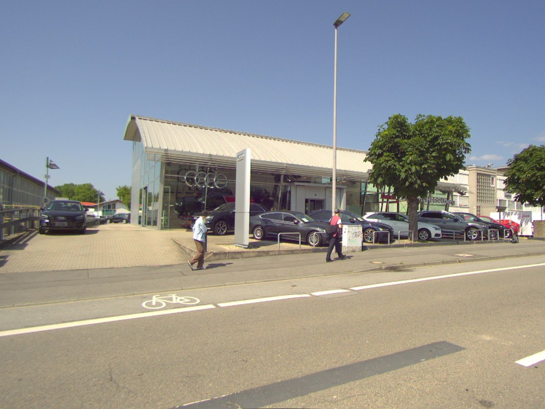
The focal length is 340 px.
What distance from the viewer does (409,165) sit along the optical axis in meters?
14.9

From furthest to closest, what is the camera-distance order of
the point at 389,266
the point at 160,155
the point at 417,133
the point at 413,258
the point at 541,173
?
the point at 541,173, the point at 160,155, the point at 417,133, the point at 413,258, the point at 389,266

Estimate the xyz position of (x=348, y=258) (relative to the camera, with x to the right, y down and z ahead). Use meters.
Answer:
(2.60, 1.78, 11.30)

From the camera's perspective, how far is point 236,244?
1362cm

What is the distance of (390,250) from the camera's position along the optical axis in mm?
13511

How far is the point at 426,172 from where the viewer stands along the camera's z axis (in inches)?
626

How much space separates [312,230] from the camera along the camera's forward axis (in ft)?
43.9

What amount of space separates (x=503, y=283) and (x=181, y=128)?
817 inches

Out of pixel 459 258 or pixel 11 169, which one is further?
pixel 11 169

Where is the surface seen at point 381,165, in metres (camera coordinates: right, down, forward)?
(5.33, -1.80, 16.20)

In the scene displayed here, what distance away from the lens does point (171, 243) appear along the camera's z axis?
13.8 meters

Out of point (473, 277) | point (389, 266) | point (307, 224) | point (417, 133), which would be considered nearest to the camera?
point (473, 277)

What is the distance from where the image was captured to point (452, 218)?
65.6 feet

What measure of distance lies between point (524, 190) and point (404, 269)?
19.8 meters

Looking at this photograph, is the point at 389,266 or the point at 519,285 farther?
the point at 389,266

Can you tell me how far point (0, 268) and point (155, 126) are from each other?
1421 centimetres

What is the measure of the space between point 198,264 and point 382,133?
10722 millimetres

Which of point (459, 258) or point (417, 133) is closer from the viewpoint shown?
point (459, 258)

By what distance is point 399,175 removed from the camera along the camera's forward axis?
15.4 m

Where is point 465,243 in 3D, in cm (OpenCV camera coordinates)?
(978, 189, 1666)

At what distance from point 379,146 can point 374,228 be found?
15.1ft

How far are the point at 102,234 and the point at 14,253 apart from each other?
178 inches

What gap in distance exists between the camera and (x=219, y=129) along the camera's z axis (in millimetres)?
27172
